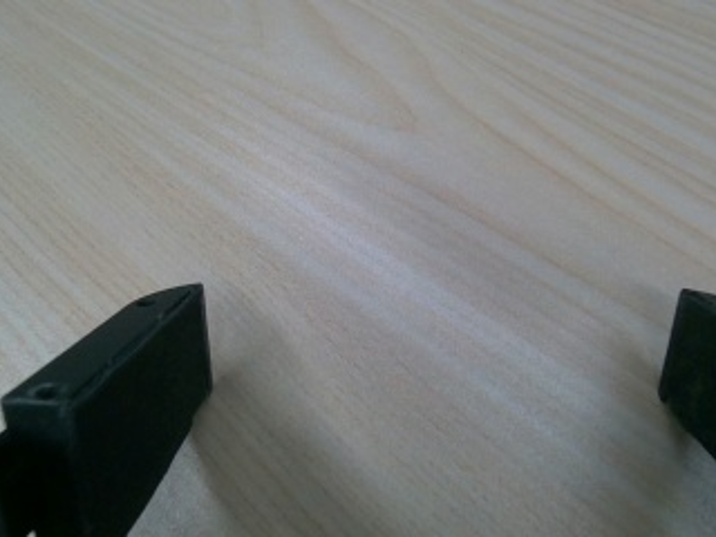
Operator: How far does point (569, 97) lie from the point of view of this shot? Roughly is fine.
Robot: 5 inches.
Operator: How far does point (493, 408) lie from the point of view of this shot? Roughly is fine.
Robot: 4 inches.
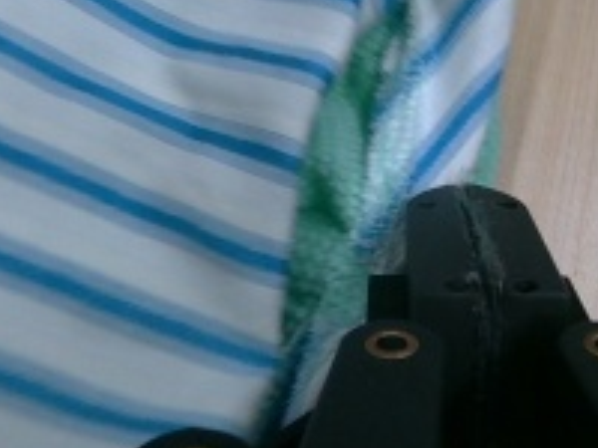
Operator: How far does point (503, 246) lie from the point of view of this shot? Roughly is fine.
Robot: 3 inches.
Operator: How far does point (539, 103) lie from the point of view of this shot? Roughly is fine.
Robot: 5 inches.
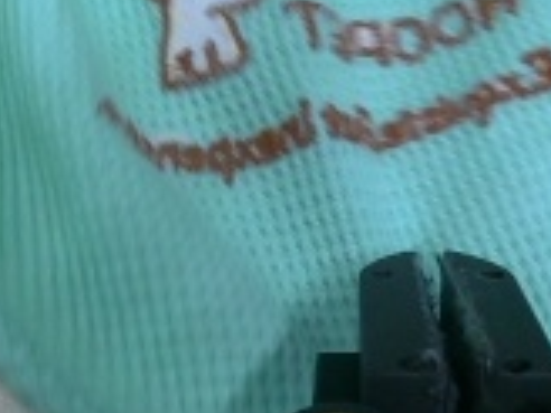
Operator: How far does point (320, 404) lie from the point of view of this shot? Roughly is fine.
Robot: 3 inches.
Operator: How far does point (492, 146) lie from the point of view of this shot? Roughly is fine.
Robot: 4 inches.
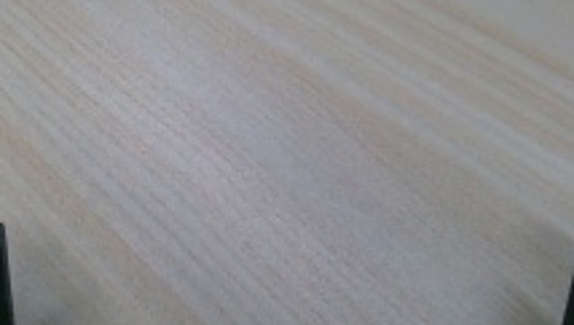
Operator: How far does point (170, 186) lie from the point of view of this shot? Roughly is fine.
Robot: 4 inches.
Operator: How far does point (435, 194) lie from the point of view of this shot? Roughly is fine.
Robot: 4 inches.
